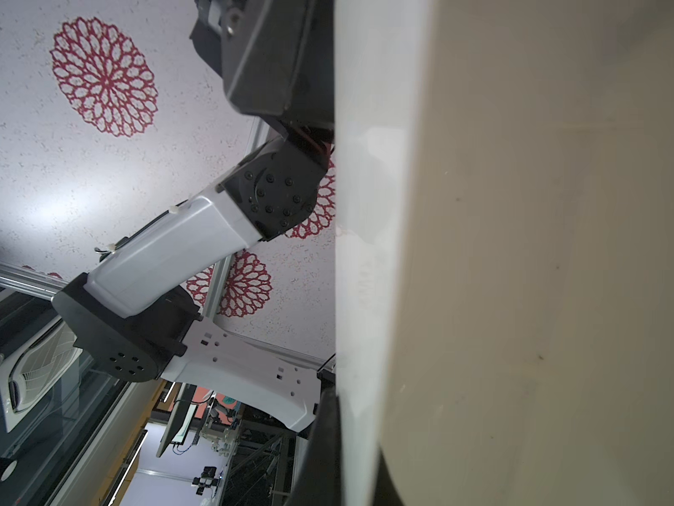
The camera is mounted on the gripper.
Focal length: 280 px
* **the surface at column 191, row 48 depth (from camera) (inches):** 18.9
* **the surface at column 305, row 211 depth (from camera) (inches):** 8.9
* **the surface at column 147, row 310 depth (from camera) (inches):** 12.2
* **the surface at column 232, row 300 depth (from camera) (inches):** 28.6
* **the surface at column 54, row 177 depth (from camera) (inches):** 22.7
